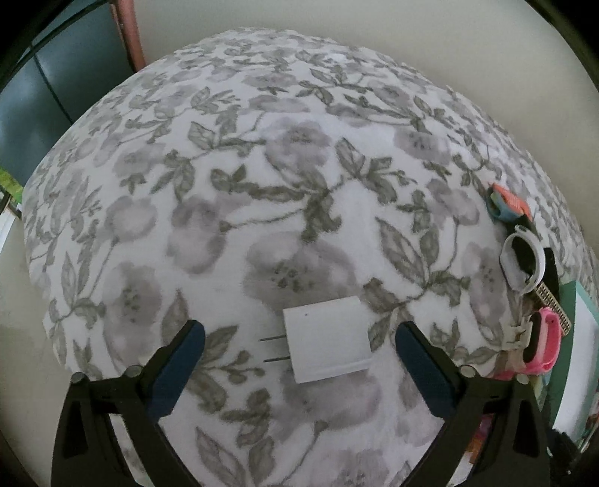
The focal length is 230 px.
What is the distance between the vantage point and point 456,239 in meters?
0.165

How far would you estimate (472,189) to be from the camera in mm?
188

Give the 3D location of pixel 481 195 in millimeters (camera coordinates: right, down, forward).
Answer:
(201, -68, 186)

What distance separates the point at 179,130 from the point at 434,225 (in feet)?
0.886

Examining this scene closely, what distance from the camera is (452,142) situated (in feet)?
0.704

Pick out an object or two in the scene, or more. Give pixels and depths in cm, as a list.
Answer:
- white charger (327, 344): 11.2 cm

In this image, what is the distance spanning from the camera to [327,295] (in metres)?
0.146

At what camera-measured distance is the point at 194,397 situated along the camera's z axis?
0.118 metres

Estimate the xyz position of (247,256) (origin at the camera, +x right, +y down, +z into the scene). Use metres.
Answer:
(-0.034, -0.001, 0.153)

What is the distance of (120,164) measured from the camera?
0.184 metres

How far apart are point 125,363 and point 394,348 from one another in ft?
0.629

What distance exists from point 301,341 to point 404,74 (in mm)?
443

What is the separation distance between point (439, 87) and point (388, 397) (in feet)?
1.563

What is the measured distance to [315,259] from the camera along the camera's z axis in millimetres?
154

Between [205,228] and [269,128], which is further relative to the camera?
[269,128]

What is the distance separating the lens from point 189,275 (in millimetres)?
146

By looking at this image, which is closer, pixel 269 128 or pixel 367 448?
pixel 367 448

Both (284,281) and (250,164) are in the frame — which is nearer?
(284,281)
